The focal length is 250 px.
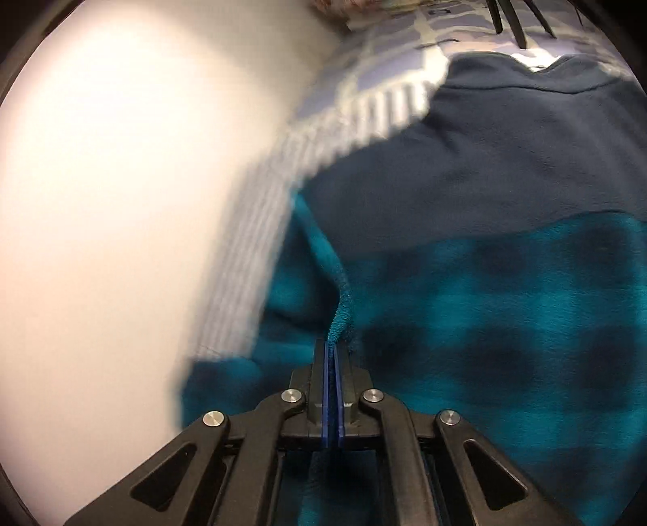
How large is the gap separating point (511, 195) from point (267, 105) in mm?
440

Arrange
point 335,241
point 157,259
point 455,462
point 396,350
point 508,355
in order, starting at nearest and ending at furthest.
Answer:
point 455,462 < point 508,355 < point 396,350 < point 335,241 < point 157,259

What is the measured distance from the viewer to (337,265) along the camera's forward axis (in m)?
0.18

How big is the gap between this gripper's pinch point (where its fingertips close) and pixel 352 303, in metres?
0.04

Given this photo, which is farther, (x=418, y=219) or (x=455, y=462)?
(x=418, y=219)

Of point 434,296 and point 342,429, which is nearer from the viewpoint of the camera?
point 342,429

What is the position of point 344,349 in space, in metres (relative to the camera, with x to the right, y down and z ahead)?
(0.009, 0.032, 0.107)

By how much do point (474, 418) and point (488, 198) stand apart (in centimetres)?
13.4

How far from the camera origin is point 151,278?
0.28 m

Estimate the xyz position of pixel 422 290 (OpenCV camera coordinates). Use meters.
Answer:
(0.057, 0.007, 0.138)

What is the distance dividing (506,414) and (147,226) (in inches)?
15.93

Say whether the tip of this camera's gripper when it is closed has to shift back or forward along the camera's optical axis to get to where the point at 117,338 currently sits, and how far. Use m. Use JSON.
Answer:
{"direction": "forward", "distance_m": 0.104}

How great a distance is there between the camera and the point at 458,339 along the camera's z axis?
11.8 cm

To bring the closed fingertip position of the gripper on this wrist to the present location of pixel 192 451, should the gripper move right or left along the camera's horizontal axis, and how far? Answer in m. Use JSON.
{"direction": "left", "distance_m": 0.039}

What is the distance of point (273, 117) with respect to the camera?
38.9 centimetres

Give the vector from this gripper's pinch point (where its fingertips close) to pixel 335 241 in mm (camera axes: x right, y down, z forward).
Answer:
(7, -65, 63)

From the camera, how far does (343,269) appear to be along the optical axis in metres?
0.17

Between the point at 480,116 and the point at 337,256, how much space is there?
17.6 cm

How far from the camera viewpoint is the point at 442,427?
59 mm

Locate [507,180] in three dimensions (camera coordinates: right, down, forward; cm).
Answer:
(12.4, -6.6, 12.4)

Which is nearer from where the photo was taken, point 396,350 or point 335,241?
point 396,350

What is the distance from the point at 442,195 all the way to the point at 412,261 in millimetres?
54

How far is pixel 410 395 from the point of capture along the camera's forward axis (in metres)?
0.12

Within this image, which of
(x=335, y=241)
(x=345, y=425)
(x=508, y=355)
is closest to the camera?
(x=345, y=425)

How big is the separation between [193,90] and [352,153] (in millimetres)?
305

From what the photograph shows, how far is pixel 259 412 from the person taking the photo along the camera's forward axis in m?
0.07

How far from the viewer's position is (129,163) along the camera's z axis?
0.23 metres
